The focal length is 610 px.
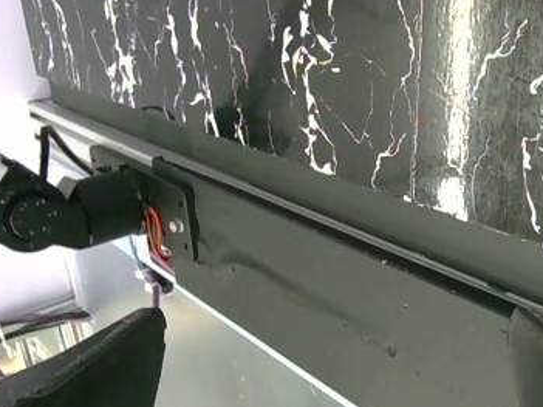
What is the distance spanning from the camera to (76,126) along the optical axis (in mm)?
708

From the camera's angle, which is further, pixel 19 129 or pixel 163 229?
pixel 19 129

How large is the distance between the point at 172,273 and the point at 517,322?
49.9 cm

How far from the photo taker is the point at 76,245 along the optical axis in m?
0.54

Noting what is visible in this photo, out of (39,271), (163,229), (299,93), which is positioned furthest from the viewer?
(39,271)

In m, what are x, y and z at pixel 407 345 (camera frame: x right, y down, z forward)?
(0.082, 0.086, 0.354)

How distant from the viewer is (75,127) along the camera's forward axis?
28.11 inches

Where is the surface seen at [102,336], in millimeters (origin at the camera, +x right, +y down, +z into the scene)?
(-33, 26, 121)

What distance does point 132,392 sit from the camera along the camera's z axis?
0.13 metres

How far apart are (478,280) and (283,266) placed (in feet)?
0.55

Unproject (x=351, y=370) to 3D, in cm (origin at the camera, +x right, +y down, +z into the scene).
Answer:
(5.5, 11.4, 40.6)

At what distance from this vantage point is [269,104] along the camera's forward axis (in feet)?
1.33

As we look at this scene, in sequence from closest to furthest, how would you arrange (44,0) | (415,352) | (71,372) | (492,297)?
(71,372)
(492,297)
(415,352)
(44,0)

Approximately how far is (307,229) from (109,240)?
9.56 inches

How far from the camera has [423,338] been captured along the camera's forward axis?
0.34 meters

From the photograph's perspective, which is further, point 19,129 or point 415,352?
point 19,129

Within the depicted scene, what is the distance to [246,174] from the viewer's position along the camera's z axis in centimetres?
46.3

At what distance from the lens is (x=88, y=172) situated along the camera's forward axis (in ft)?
2.14

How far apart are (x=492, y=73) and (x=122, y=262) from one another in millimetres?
537

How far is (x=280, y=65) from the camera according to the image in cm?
38.4

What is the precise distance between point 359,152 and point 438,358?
0.13 m

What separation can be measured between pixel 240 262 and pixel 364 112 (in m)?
0.20

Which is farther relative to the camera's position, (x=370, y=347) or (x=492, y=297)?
(x=370, y=347)
